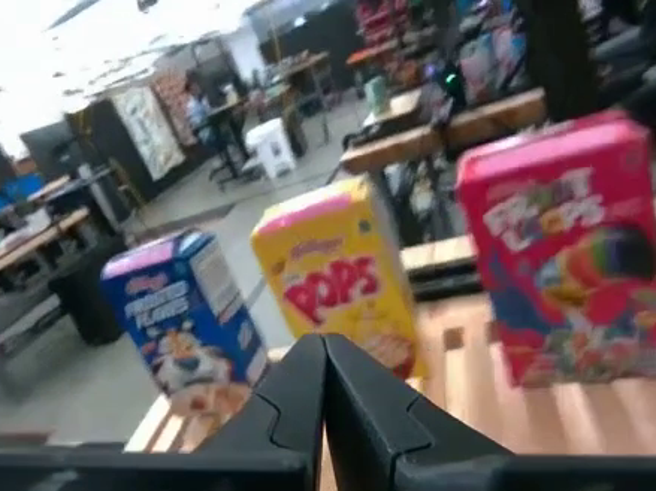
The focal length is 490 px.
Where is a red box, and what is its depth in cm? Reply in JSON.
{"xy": [553, 187], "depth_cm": 20.3}
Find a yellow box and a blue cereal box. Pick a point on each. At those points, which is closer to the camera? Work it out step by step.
Yellow box: pixel (325, 239), depth ≈ 26.9 cm
Blue cereal box: pixel (171, 291), depth ≈ 31.1 cm
Compare the depths: 26.9 < 31.1
Closer: yellow box
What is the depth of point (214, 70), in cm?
527.3
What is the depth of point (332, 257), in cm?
27.3
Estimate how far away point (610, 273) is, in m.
0.214
